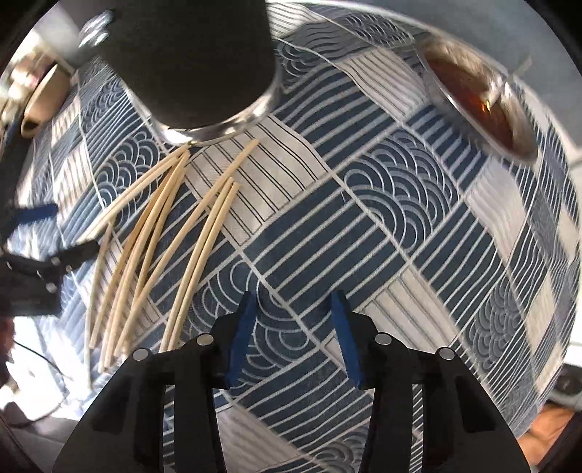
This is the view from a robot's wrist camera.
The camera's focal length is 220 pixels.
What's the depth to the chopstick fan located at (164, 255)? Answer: roughly 4.3 in
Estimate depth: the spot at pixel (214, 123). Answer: roughly 4.5 in
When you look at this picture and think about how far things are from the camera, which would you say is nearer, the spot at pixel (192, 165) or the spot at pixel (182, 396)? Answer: the spot at pixel (182, 396)
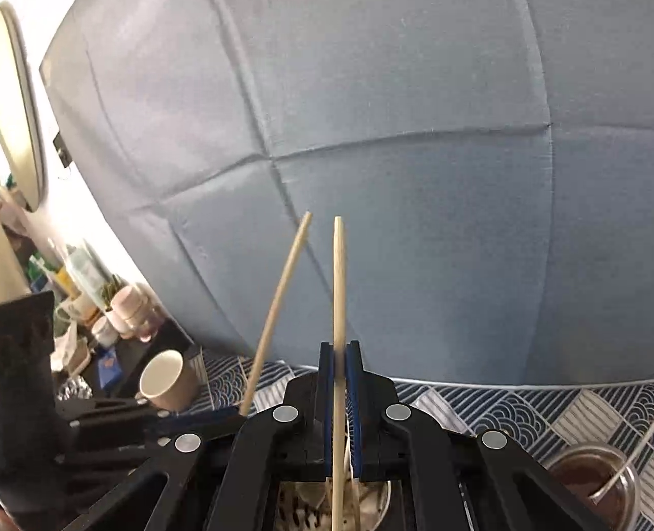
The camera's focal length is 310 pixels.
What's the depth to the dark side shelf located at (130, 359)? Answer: roughly 19.8 in
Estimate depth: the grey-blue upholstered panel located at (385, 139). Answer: roughly 7.8 in
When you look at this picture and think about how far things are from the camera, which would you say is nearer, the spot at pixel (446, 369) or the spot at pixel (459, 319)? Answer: the spot at pixel (459, 319)
